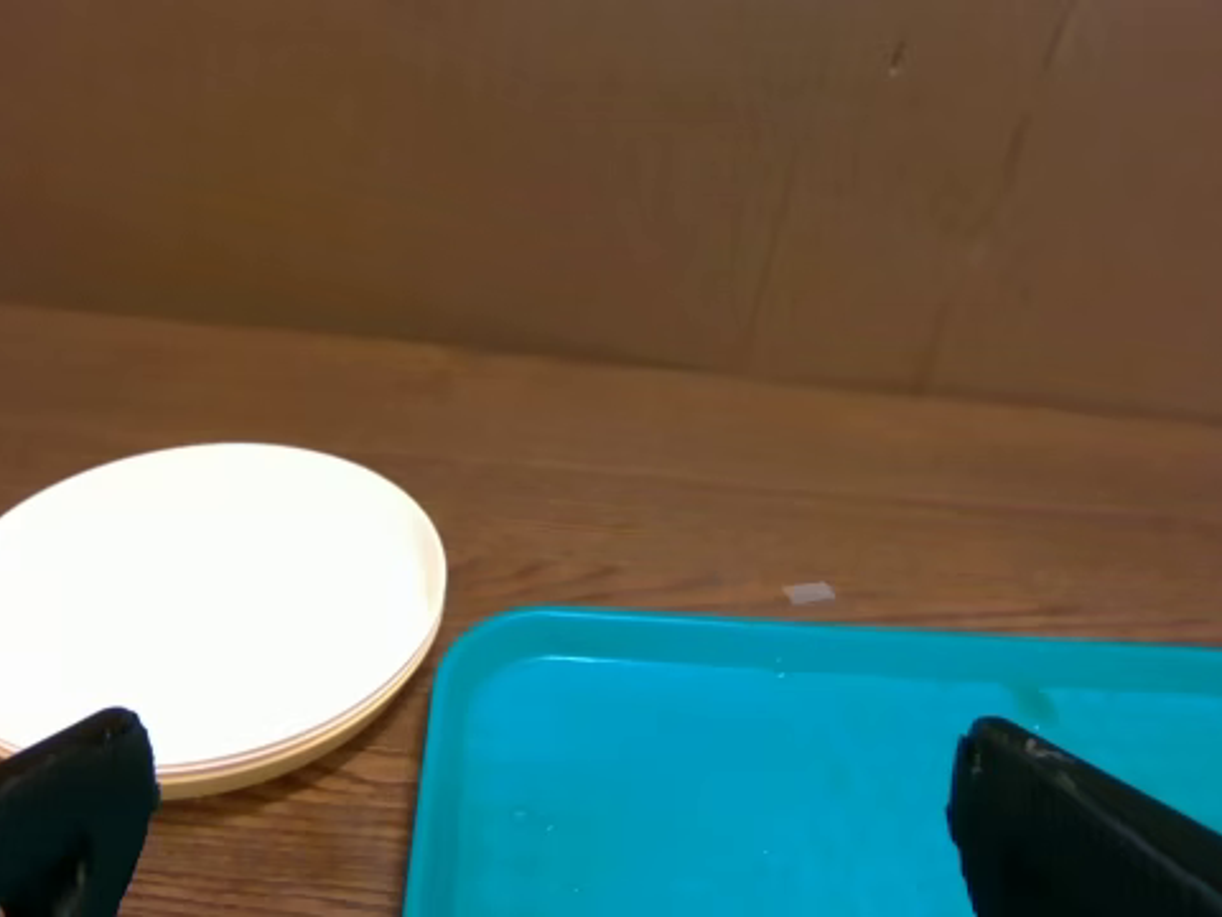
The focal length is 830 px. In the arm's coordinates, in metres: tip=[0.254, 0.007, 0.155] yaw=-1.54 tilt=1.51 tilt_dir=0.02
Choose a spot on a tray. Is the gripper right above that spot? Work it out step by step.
Tray: pixel (688, 765)
Spot straight below the gripper: below the picture
Offset right in the picture ≈ 0.070 m
Offset up in the picture ≈ 0.141 m
Picture right, in the arm's axes = (cos(yaw), sin(yaw)) = (cos(-1.54), sin(-1.54)) = (0.031, -1.000)
Picture up, in the arm's axes = (-sin(yaw), cos(yaw)) = (1.000, 0.031)
Move = offset right × picture right + offset up × picture up = 0.070 × (0.031, -1.000) + 0.141 × (1.000, 0.031) = (0.143, -0.066) m
New position = tip + move = (0.254, 0.007) + (0.143, -0.066) = (0.397, -0.059) m
Length of the move = √(0.143² + (-0.066)²) = 0.157 m
Lined up (within 0.02 m)? 0.157 ≥ 0.02, so no
